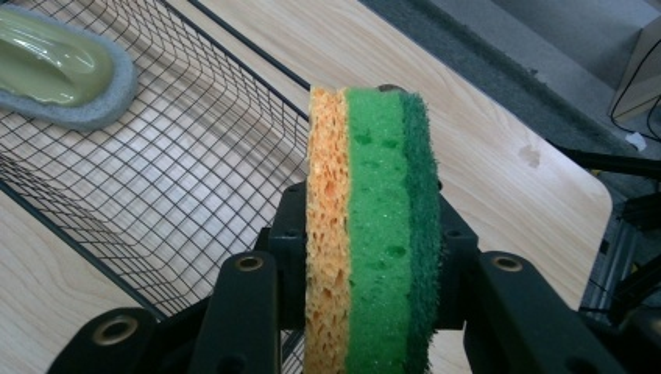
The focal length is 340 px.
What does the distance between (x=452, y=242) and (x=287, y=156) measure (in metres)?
0.231

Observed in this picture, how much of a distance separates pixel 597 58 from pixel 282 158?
1.551m

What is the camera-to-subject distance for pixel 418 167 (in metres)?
0.071

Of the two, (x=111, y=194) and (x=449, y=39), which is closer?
(x=111, y=194)

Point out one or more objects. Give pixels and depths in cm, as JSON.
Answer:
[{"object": "sponge", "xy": [367, 226], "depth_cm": 6.8}]

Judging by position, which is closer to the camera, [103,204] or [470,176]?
[103,204]

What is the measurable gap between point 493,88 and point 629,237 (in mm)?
630

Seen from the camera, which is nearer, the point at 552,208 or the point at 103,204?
the point at 103,204

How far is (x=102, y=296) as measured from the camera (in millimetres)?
235

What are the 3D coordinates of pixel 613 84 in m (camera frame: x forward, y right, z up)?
(1.272, 1.072, 0.385)

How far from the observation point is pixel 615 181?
111.1 centimetres

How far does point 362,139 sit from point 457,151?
0.941 ft

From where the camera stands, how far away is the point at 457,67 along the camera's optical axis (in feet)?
3.756

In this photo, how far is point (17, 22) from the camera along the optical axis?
23.7 centimetres

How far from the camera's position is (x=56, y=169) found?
25.3cm

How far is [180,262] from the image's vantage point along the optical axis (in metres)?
0.251

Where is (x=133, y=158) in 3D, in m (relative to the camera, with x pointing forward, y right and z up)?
(0.267, -0.156, 0.023)

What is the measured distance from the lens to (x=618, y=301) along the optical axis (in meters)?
0.974
